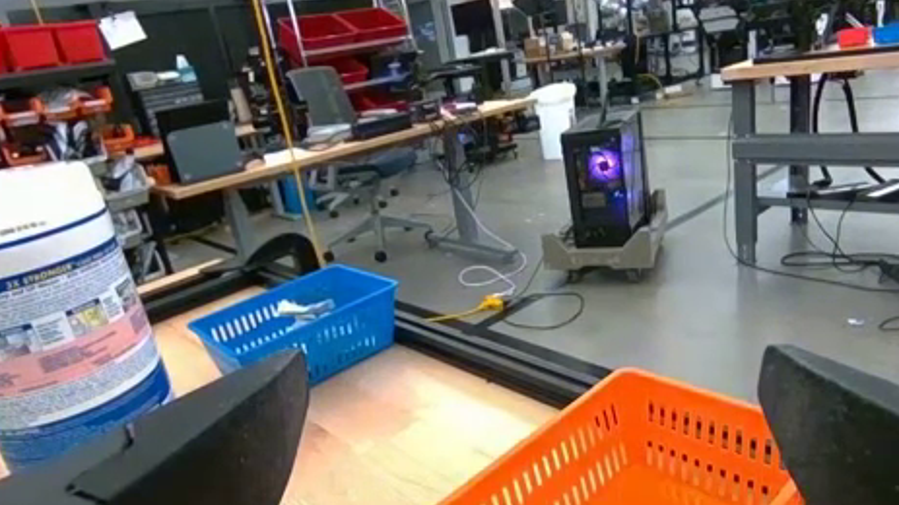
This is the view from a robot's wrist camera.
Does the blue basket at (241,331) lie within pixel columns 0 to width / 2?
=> yes
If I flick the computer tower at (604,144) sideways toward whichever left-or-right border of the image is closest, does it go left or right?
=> right
